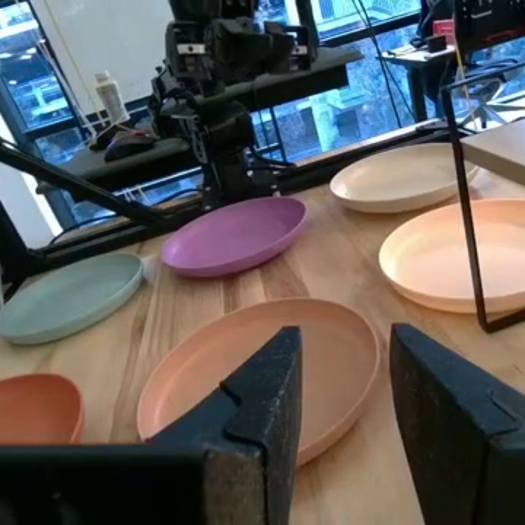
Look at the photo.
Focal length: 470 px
[INFO] gripper advance to level with the tan plate at column 340, row 340: 9.7 inches
